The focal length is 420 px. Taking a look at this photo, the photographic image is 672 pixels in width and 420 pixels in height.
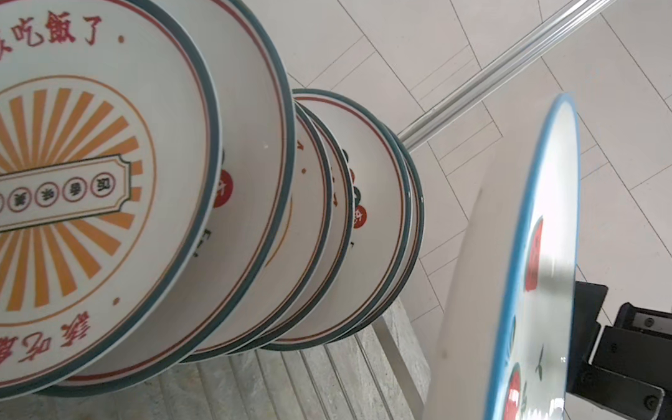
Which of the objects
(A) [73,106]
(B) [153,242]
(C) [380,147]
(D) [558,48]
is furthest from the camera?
(D) [558,48]

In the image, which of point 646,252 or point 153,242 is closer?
point 153,242

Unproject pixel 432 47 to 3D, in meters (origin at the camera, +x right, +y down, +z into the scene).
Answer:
(0.171, -0.257, 0.731)

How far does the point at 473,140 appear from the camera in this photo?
818 mm

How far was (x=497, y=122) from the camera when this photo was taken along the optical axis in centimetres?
79.9

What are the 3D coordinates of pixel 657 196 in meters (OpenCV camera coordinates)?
(0.535, -0.023, 0.611)

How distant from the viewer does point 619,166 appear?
65.5cm

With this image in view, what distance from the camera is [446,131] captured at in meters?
0.857

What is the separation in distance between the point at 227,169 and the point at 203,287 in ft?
0.171

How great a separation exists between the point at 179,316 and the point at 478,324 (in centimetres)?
16.0

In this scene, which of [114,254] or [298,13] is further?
[298,13]

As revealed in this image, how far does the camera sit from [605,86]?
2.292 ft

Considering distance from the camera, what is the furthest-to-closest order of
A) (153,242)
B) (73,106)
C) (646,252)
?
(646,252) → (73,106) → (153,242)

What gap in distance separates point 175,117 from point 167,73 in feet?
0.069

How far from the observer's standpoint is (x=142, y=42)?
0.745 ft

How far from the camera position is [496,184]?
80mm

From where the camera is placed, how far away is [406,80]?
30.48 inches

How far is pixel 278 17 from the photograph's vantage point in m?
0.612

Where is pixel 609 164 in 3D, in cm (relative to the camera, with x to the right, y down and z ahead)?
(47.9, -7.6, 66.6)

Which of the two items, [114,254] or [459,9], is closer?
[114,254]

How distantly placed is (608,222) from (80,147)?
0.721 meters

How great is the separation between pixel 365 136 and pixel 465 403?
0.305m

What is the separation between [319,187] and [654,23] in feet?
2.470
